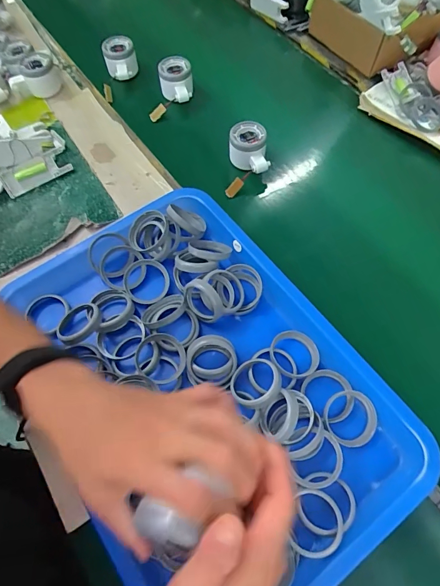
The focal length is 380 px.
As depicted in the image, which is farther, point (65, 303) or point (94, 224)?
point (94, 224)

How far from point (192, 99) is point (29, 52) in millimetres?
305

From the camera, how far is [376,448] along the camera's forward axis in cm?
42.9

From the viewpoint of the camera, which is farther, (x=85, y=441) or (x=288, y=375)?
(x=288, y=375)

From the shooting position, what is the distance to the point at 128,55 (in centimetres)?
71.0

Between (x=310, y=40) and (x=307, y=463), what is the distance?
0.78m

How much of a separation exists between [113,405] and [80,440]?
0.03 metres

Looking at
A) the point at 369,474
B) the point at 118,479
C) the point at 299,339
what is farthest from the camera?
the point at 299,339

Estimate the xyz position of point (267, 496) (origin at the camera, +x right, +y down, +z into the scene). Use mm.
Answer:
(28, 120, 226)

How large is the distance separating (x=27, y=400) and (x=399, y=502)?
352 millimetres

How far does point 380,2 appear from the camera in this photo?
63.9 cm

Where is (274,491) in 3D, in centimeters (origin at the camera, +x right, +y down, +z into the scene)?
(3.2, 11.7, 22.7)

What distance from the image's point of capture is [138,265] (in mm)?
516

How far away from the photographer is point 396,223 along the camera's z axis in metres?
0.71

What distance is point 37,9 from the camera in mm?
1123

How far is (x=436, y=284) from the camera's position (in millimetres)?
725

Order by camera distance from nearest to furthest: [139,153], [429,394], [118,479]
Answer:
1. [118,479]
2. [139,153]
3. [429,394]

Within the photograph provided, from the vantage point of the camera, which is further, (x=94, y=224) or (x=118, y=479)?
(x=94, y=224)

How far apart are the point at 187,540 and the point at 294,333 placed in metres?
0.30

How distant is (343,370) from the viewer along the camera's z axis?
46.2cm

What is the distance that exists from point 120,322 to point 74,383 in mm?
205

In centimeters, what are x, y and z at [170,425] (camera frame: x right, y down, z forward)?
(-3.1, 8.1, 23.7)

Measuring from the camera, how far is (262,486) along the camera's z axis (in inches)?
9.00
